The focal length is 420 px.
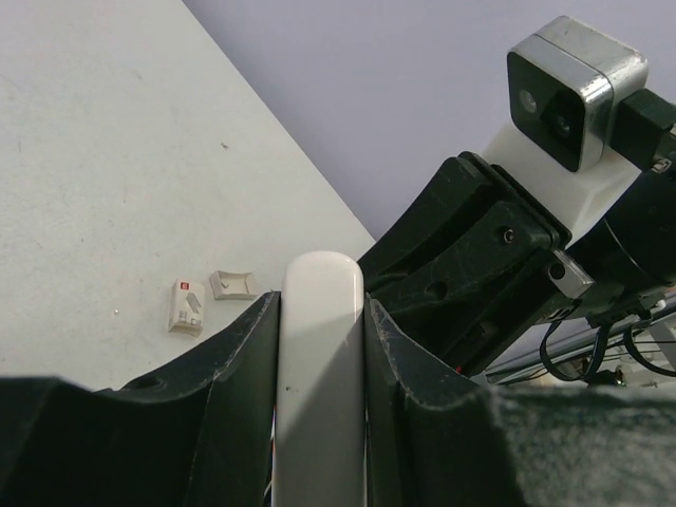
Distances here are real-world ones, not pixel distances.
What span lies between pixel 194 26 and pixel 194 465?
82.9 centimetres

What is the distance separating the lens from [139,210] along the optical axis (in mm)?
448

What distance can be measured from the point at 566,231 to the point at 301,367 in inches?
4.49

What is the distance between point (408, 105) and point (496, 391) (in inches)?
29.03

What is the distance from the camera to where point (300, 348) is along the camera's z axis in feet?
0.42

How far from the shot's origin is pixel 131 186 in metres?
0.46

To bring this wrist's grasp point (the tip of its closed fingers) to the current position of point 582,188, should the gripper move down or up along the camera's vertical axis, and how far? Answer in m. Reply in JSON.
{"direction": "up", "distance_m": 0.044}

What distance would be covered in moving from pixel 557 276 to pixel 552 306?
0.02 metres

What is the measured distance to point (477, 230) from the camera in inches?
6.36

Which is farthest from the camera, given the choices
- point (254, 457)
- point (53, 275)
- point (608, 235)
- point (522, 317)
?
point (53, 275)

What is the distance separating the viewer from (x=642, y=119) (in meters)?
0.13

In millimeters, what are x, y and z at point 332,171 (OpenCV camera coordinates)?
(-7, -169, 810)

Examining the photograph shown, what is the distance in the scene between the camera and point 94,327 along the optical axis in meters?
0.35

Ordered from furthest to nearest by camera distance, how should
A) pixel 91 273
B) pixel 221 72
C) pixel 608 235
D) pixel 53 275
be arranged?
pixel 221 72 > pixel 91 273 > pixel 53 275 > pixel 608 235

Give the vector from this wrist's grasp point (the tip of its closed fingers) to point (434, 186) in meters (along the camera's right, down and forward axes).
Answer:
(0.047, -0.048, 0.029)

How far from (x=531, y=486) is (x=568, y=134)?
0.15 m

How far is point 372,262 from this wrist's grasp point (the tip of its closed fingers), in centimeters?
4.3

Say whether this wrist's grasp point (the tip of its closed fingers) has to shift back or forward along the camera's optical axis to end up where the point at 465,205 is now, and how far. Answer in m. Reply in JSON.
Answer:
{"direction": "forward", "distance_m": 0.020}

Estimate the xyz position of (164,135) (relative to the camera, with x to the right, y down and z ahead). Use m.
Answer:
(-0.222, -0.158, 0.533)

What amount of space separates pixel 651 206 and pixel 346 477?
178mm

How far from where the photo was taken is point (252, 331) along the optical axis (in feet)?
0.35

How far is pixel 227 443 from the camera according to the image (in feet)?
0.27

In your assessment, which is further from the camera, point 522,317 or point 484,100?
point 484,100

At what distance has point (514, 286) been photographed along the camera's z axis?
6.55 inches

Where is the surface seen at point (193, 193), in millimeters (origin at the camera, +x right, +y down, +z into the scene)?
(-178, -81, 518)

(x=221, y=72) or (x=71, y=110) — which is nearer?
(x=71, y=110)
